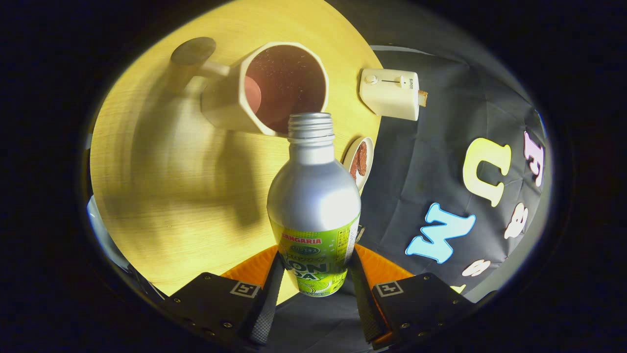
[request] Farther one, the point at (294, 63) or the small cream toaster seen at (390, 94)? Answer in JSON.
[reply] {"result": "small cream toaster seen at (390, 94)"}
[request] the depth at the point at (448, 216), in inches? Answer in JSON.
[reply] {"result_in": 20.5}
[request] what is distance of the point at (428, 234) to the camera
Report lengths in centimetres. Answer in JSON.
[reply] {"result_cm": 57.2}
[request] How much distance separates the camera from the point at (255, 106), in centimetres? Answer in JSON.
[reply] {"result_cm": 17.5}
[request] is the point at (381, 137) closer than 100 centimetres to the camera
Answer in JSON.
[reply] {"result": true}
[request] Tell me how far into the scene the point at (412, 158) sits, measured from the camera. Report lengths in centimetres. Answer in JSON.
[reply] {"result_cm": 59.6}
